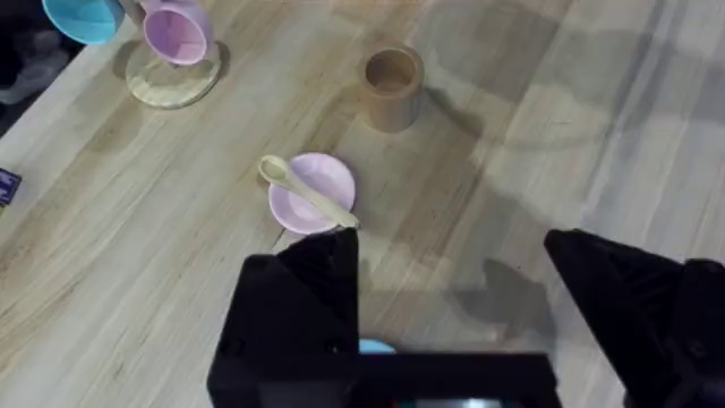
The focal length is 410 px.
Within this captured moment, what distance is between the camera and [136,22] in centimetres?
38.0

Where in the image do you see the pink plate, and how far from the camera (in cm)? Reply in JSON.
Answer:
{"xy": [330, 177], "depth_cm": 38.4}

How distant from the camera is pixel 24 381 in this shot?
1.131ft

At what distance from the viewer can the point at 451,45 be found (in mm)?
433

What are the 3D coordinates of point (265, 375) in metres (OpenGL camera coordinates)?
(-0.021, -0.038, -0.094)

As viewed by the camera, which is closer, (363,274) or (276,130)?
(363,274)

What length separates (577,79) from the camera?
410 mm

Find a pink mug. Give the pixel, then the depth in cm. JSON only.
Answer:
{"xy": [176, 35], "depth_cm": 38.3}

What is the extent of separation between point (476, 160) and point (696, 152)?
0.653 ft

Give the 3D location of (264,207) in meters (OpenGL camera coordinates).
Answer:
(-0.088, 0.000, -0.385)

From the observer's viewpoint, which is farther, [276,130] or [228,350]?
[276,130]

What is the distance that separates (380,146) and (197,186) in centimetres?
17.9

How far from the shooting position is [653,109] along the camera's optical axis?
39.5cm

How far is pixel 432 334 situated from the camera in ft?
1.11

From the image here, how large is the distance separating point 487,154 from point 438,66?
4.31 inches

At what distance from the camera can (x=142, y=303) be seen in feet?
1.19

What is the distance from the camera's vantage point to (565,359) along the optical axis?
12.88 inches

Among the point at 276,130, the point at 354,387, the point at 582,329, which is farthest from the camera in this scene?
the point at 276,130

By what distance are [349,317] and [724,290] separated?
0.11 metres
